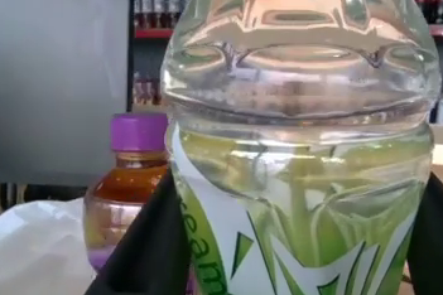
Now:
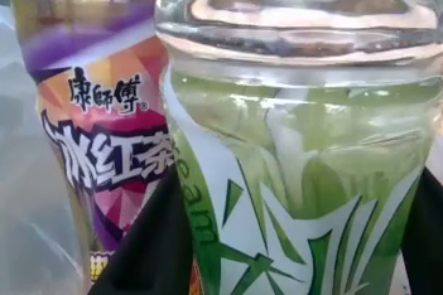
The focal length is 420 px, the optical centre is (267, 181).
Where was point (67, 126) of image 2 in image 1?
out of view
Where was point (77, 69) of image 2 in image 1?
hidden
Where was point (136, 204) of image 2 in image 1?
out of view
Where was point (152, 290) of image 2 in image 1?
on the gripper
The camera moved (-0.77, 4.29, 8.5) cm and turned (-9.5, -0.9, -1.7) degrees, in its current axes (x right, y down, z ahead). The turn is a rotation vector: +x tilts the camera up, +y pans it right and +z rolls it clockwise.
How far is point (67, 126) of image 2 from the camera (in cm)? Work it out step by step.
Same point in image 1: out of view, so can't triangulate
Estimated depth ≈ 14.4 cm
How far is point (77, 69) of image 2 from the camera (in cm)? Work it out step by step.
Same point in image 1: hidden, so can't triangulate
Estimated depth ≈ 13.3 cm
